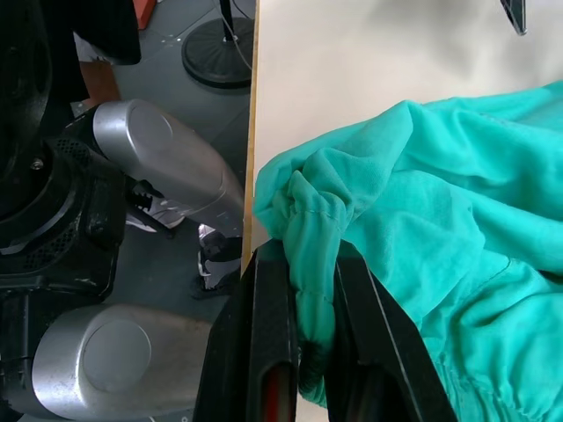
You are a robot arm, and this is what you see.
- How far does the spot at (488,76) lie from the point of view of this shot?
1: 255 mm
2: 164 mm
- 1
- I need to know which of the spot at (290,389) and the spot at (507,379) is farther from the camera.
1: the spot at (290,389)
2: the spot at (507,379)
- 2
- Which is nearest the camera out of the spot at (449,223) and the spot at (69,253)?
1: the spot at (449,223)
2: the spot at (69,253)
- 1
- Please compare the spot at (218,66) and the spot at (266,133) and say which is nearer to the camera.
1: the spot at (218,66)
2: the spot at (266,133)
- 2
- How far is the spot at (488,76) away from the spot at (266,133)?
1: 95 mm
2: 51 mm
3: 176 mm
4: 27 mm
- 3
